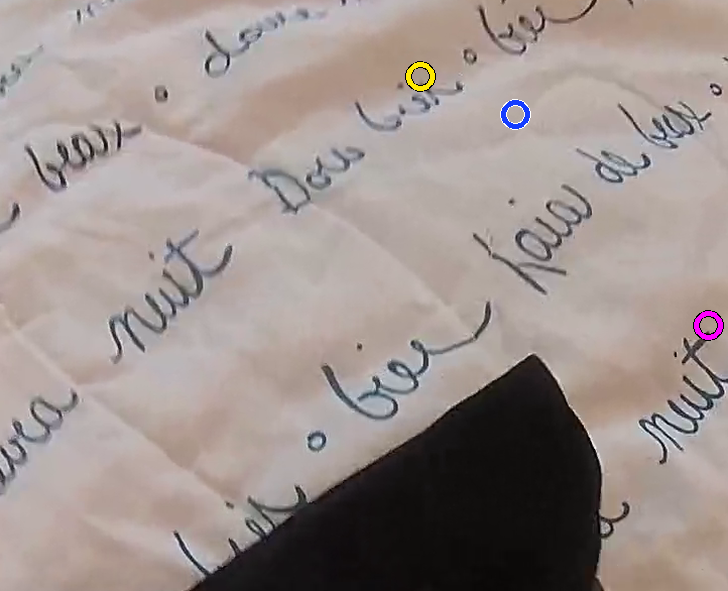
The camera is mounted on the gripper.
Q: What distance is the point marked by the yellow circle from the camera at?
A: 23.9 centimetres
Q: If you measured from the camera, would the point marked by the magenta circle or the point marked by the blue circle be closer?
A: The point marked by the magenta circle
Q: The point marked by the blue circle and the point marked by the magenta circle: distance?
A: 8.9 centimetres
